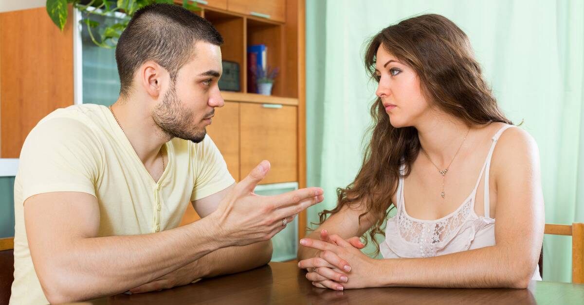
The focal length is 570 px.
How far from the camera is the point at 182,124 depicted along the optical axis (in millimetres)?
1504

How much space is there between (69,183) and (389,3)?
277cm

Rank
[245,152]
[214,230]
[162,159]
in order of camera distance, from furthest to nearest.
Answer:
[245,152], [162,159], [214,230]

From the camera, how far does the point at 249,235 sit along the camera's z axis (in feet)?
4.17

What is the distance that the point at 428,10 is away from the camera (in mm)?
3406

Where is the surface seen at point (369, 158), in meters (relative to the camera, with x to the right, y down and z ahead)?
(0.26, 0.02, 1.93)

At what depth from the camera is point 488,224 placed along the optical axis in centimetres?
156

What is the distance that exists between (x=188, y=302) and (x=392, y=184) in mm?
902

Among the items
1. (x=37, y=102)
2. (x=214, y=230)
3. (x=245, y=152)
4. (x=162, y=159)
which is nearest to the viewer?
(x=214, y=230)

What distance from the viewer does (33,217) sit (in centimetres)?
118

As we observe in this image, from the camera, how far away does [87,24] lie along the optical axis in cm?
255

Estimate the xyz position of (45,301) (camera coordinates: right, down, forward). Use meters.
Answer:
(-0.60, 0.36, 1.37)

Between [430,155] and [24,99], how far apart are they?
1954 millimetres

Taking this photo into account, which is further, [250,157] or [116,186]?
[250,157]

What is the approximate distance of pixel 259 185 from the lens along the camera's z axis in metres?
3.59

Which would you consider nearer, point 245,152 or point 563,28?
point 563,28

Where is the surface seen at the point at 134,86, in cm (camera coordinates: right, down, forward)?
(-43, -18, 153)

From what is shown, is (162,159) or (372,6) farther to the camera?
(372,6)

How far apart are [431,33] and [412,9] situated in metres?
1.87

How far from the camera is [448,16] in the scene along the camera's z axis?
10.9 ft

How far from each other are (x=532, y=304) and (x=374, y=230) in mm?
798

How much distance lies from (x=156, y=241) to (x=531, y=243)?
0.86 meters

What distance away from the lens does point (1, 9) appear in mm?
2877
